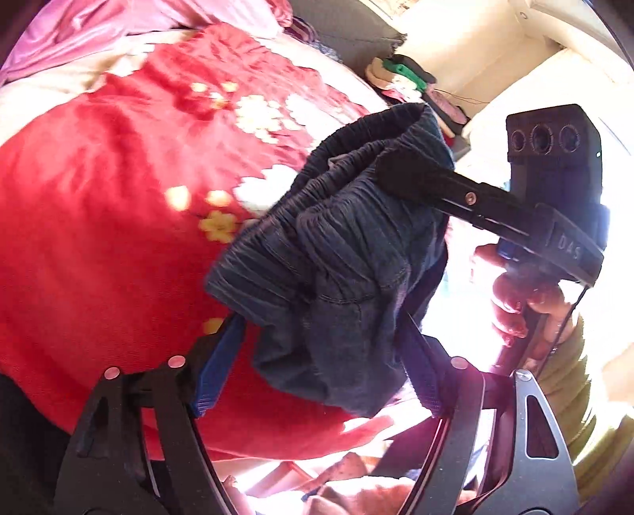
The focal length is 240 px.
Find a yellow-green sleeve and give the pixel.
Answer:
(576, 390)

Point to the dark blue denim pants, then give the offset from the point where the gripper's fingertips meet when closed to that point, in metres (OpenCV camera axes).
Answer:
(337, 254), offset (0.008, -0.034, -0.041)

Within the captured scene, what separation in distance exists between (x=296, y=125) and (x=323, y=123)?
0.07 m

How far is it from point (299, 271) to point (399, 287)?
0.04 metres

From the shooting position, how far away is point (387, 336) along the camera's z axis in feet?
0.33

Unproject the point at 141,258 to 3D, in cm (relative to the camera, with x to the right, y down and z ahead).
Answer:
(-10.0, 0.3, 11.4)

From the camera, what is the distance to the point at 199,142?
0.18m

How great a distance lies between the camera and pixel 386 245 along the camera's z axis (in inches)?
3.62

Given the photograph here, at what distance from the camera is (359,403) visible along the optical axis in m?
0.12

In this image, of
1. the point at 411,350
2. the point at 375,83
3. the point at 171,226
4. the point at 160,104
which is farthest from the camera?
the point at 375,83

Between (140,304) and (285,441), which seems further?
(285,441)

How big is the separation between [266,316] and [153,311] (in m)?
0.07

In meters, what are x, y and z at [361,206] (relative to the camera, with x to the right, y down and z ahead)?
(0.017, -0.017, 0.090)

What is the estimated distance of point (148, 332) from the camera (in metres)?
0.10

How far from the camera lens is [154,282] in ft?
0.38

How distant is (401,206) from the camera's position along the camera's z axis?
0.309 ft

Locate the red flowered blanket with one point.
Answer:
(99,206)

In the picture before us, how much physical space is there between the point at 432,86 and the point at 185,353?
7.647 feet

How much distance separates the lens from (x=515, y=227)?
71 mm

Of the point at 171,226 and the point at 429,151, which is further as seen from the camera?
the point at 171,226
